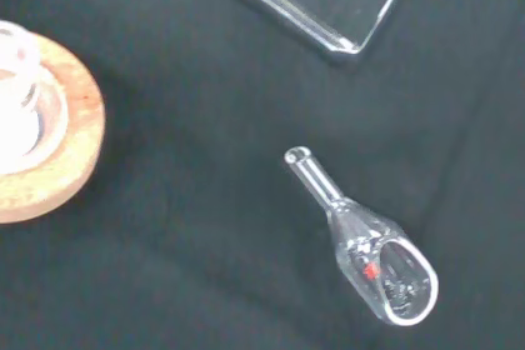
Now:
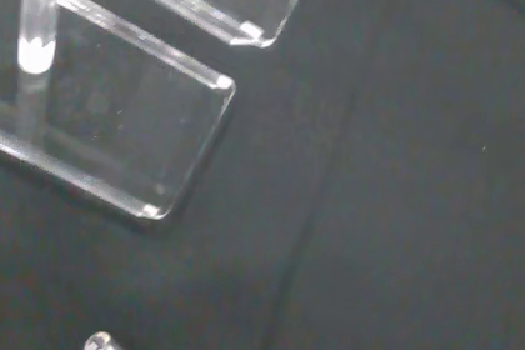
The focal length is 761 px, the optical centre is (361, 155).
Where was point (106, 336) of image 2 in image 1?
[306, 151]
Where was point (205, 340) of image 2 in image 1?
[388, 173]
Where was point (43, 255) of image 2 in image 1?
[249, 70]
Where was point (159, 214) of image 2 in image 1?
[351, 50]
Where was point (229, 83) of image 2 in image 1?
out of view
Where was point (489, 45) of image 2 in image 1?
out of view
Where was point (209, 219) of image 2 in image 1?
[396, 62]
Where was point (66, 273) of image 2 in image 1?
[269, 90]
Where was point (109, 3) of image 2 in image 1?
out of view
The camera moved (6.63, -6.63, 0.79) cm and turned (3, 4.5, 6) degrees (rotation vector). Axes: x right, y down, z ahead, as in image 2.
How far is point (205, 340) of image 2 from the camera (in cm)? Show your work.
In image 1: (388, 173)
Lens distortion: small
Without the rotation = (388, 173) rotated by (-3, -4.5, -6) degrees = (332, 213)
Shift in x = 332 - 205 = 127 px
Pixels from centre = 332 - 361 = -29 px
Depth = (focal length * move right - pixels from centre * move ahead) / shift = (761 * 6.63 - (-29) * 0.79) / 127 = (5045.43 - (-22.91)) / 127 = 5068.34 / 127 = 39.9 cm
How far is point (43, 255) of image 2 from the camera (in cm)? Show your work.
In image 1: (249, 70)
Lens distortion: small
Without the rotation = (249, 70) rotated by (-3, -4.5, -6) degrees = (181, 125)
Shift in x = 181 - 43 = 138 px
Pixels from centre = 181 - 361 = -180 px
Depth = (focal length * move right - pixels from centre * move ahead) / shift = (761 * 6.63 - (-180) * 0.79) / 138 = (5045.43 - (-142.2)) / 138 = 5187.63 / 138 = 37.6 cm
